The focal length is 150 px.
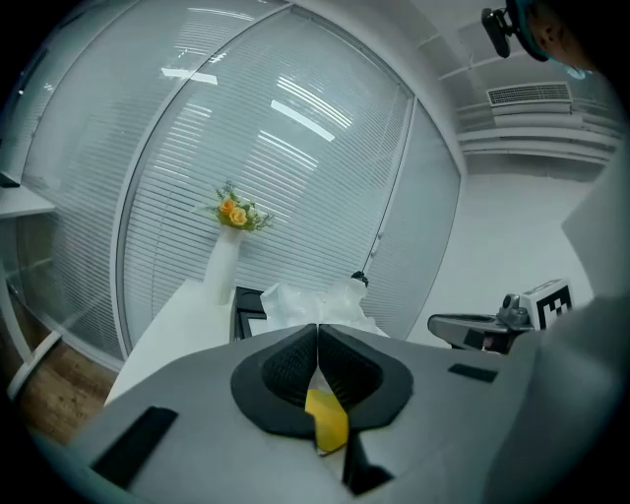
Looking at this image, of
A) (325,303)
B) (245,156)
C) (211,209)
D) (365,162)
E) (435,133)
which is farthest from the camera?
(435,133)

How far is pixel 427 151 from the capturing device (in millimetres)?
876

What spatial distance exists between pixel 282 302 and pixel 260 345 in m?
0.05

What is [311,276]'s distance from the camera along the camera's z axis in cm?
66.2

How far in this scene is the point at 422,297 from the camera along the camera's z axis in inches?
49.35

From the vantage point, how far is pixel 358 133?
0.60m

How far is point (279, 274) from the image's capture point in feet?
1.95

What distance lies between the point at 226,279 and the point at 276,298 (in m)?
0.35

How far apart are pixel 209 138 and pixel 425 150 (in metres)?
1.37

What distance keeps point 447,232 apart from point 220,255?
1.87 meters

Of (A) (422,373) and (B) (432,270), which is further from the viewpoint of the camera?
(B) (432,270)

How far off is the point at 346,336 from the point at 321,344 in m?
0.02

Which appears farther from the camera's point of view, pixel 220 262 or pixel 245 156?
pixel 245 156

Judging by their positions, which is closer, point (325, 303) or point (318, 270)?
point (325, 303)

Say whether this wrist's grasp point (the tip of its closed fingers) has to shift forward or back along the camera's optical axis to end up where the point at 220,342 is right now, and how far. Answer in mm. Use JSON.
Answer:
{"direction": "forward", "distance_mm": 153}

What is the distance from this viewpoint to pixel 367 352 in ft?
0.20

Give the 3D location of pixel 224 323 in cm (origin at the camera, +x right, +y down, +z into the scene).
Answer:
(-23.5, 18.5, 32.6)

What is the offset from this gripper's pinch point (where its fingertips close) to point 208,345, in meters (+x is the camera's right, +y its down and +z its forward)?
(-0.233, 0.142, 0.130)

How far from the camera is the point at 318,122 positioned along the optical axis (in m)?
0.51

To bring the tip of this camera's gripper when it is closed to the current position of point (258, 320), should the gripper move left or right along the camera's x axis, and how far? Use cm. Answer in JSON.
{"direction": "left", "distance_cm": 13.2}

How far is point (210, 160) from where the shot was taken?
15.54 inches

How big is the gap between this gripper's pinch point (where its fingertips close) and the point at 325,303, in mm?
13

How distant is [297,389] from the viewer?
0.247 ft

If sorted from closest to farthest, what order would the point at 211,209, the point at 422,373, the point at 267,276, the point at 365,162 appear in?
the point at 422,373, the point at 211,209, the point at 267,276, the point at 365,162

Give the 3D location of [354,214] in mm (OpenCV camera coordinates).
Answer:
(186, -182, 690)

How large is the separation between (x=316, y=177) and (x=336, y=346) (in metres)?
0.61

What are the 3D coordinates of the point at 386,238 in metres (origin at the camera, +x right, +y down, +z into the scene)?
(0.408, -0.076, 0.815)
